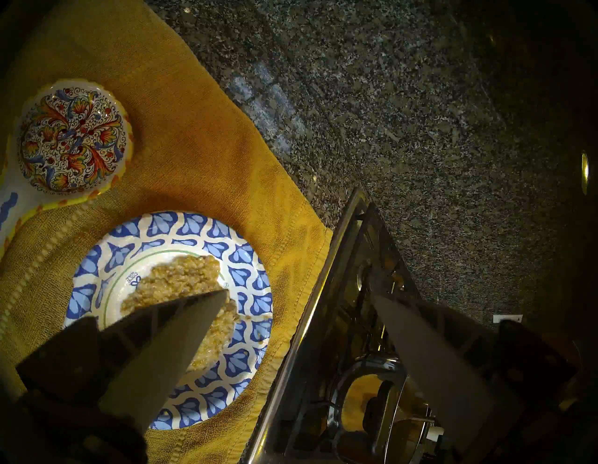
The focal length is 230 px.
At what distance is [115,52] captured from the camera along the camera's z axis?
6.84 inches

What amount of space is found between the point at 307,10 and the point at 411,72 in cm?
19.7

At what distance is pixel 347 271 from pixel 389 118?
0.970 feet

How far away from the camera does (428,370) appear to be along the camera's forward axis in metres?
0.072

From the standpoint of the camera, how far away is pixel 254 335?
0.228 meters

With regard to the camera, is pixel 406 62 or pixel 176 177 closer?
pixel 176 177

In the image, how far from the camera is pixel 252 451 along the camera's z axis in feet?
0.783

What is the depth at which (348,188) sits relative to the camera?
48.6 centimetres

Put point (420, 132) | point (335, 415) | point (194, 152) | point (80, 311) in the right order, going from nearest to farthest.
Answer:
point (80, 311)
point (194, 152)
point (335, 415)
point (420, 132)

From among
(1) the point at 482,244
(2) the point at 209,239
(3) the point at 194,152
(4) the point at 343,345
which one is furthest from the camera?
(1) the point at 482,244

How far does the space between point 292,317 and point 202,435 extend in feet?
0.579

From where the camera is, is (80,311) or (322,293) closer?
(80,311)

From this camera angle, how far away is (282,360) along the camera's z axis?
302 millimetres

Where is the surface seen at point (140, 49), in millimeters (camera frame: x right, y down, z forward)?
(-170, -197, 194)

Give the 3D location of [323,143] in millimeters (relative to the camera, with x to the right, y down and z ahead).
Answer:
(49, -173, 434)

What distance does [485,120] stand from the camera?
1.074 ft

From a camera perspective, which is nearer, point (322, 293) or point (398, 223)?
point (322, 293)

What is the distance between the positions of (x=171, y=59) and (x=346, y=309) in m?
0.441

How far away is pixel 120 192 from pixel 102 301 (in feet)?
0.307

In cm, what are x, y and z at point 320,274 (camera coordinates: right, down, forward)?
(3.8, 7.1, 37.7)

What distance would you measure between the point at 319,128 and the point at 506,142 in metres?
0.343

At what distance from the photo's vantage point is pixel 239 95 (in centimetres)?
29.7

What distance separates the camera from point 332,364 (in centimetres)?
34.5
